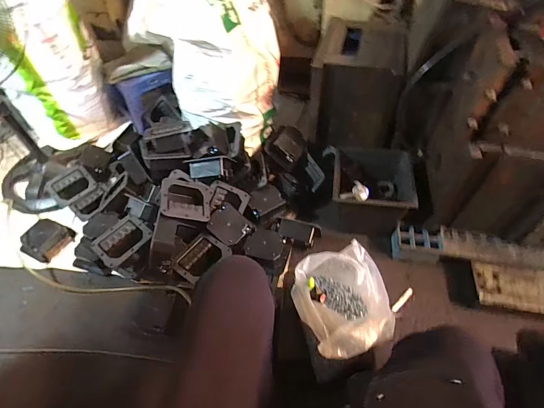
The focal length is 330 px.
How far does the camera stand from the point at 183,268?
0.958 m

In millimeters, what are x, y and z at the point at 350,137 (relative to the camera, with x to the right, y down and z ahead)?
(290, -246, 1222)

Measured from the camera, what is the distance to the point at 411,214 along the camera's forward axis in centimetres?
104.5

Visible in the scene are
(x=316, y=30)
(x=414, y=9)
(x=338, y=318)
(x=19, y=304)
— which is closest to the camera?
(x=338, y=318)

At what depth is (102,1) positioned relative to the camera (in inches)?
57.94

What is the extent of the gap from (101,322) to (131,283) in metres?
0.142

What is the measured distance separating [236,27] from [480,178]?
2.856 feet

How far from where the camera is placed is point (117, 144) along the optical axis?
1347 millimetres

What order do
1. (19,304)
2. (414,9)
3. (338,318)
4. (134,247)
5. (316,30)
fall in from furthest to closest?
(316,30)
(414,9)
(19,304)
(134,247)
(338,318)

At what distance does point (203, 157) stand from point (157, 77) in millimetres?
595

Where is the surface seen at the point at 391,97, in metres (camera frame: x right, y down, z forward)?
(0.376, -0.334, 1.036)

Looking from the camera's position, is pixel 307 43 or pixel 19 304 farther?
pixel 307 43

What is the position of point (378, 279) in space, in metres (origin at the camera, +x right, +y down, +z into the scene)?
(0.195, 0.137, 0.606)

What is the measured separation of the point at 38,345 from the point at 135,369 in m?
0.410

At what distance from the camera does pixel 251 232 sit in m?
1.034

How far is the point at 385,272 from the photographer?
3.322 feet

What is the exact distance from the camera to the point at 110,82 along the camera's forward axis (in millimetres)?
1390

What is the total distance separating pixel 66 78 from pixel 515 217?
5.413 feet

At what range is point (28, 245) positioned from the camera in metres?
1.138

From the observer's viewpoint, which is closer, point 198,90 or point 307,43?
point 198,90

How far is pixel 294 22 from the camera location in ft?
4.368

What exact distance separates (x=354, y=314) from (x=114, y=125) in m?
1.444
